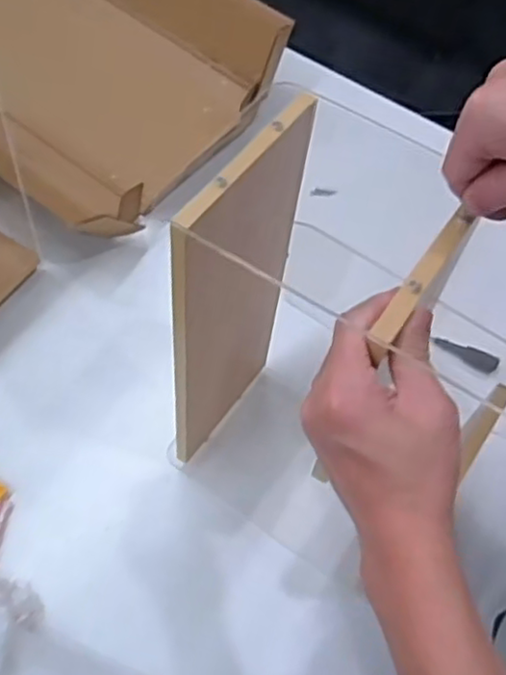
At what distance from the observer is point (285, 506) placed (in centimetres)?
70.8

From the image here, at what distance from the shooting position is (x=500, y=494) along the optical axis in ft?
2.40

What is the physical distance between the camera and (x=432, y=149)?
0.98 metres

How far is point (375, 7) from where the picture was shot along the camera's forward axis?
89.30 inches

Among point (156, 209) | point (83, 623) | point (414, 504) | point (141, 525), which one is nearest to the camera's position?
point (414, 504)

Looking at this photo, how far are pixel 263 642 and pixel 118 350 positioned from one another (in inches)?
13.87

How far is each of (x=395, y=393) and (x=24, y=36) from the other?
3.329ft

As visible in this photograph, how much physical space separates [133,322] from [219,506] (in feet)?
0.79

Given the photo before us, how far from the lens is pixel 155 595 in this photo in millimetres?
637

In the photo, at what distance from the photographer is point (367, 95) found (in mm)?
1009

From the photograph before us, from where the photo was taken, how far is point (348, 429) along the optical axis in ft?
1.15

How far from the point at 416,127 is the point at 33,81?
653mm

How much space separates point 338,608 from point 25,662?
0.31m

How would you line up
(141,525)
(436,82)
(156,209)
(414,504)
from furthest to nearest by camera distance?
(436,82), (156,209), (141,525), (414,504)

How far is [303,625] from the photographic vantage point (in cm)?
65.1

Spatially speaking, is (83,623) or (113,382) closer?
(83,623)

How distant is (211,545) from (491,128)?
485mm

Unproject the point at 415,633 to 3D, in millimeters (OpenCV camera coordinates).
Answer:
(81, 150, 332)

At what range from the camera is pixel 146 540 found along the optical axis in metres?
0.66

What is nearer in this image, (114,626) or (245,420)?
(114,626)

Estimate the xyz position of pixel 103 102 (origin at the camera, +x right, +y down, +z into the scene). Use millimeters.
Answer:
(-279, -430, 1210)

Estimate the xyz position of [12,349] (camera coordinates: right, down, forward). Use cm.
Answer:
(-27.7, 1.4, 72.8)

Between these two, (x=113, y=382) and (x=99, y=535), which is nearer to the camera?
(x=99, y=535)
